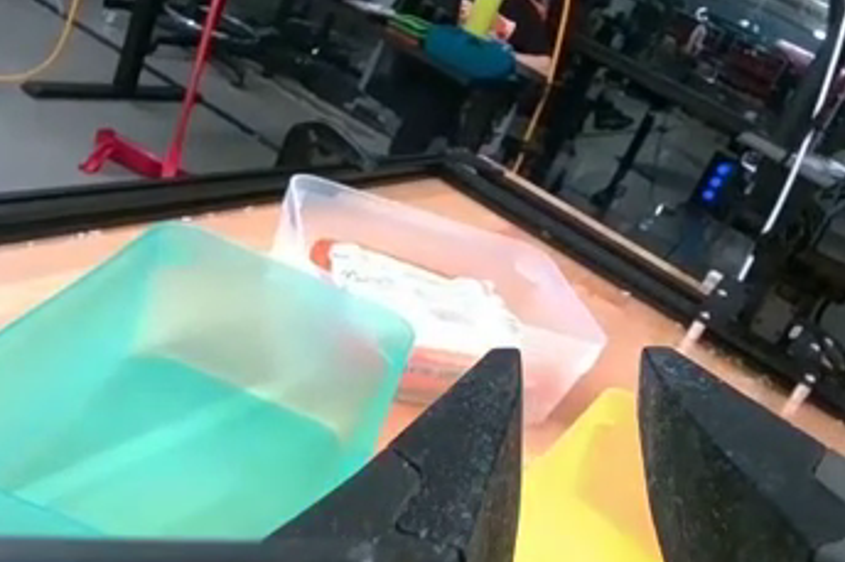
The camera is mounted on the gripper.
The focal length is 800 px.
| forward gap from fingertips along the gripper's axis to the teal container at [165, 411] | 21 centimetres |
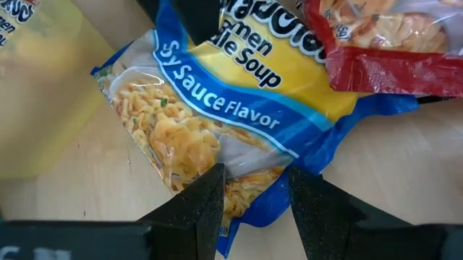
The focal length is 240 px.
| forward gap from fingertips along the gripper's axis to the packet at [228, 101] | 1 centimetre |
